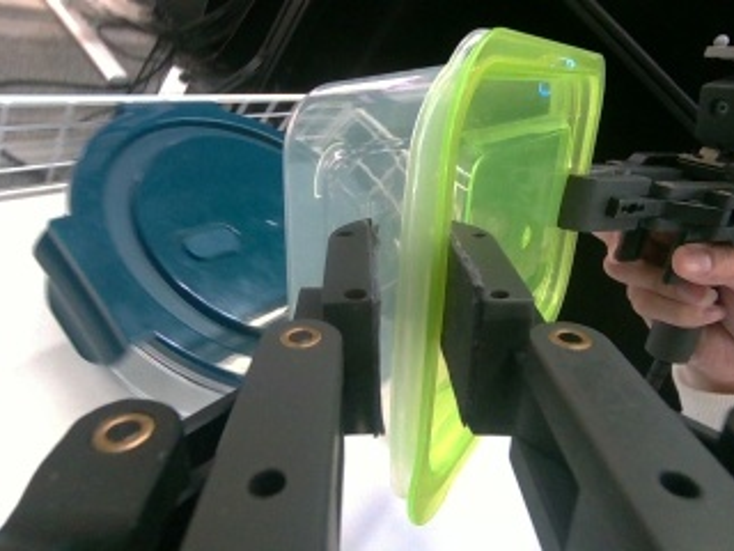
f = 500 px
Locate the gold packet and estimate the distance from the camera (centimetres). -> gold packet not visible
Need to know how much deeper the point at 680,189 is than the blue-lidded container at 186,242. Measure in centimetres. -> roughly 3.0 centimetres
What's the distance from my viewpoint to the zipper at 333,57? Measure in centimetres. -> not found
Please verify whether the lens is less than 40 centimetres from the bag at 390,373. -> not in frame
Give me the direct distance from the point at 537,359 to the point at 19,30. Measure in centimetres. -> roughly 195.7 centimetres
